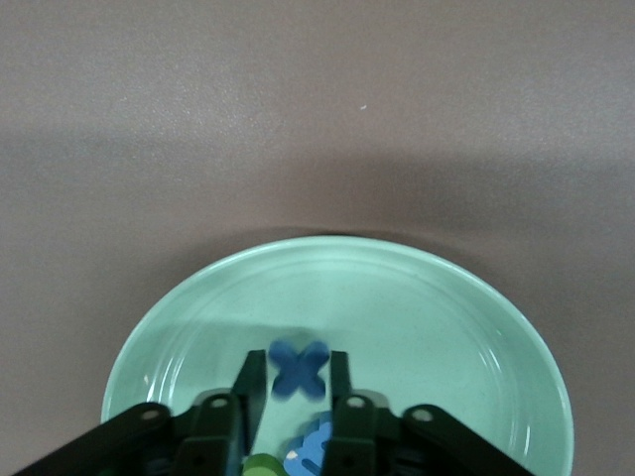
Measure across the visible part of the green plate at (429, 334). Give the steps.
Actual size ≈ 16.3 cm
Edges: (144, 317), (557, 370)
Apparent size = sqrt((557 - 144)^2 + (370 - 317)^2) = 416 px
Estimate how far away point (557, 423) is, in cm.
15.7
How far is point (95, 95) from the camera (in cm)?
15.9
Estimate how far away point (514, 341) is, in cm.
15.5
